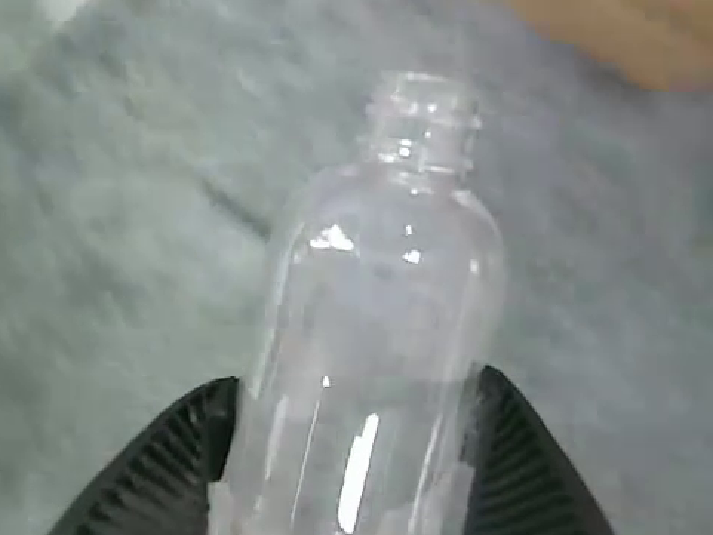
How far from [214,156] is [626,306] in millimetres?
145

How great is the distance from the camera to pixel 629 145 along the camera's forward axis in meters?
0.215

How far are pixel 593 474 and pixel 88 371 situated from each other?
0.178 metres

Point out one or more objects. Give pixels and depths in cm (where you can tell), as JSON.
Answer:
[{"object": "clear bottle", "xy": [383, 328]}, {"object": "cardboard box", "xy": [627, 2], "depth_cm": 16.7}]

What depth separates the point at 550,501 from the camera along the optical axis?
0.095 m

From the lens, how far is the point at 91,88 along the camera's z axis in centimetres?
22.2

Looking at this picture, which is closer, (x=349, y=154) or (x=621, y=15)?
(x=621, y=15)

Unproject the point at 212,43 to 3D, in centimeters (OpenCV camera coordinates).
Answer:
(-4.6, -7.2, 21.8)

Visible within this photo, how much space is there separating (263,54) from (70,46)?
0.063m

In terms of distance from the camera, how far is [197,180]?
0.223 m

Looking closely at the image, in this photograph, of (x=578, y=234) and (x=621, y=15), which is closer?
(x=621, y=15)

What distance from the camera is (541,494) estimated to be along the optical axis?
0.097 m

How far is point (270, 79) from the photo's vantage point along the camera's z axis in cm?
21.8

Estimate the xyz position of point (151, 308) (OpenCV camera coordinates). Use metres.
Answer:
(-0.070, 0.014, 0.230)

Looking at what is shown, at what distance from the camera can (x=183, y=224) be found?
0.226m

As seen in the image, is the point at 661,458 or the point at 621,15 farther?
the point at 661,458

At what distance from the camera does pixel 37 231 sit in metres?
0.230

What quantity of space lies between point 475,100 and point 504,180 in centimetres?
2.7
